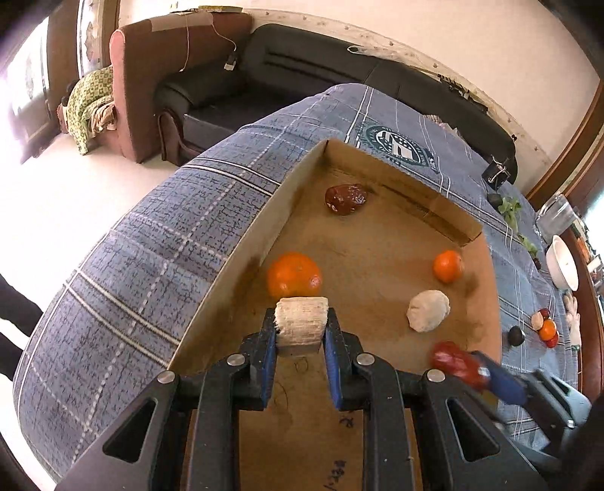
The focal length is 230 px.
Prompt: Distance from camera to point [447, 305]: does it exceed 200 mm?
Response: no

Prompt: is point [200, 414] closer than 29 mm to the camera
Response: no

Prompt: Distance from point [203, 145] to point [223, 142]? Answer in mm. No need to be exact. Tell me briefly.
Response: Around 968 mm.

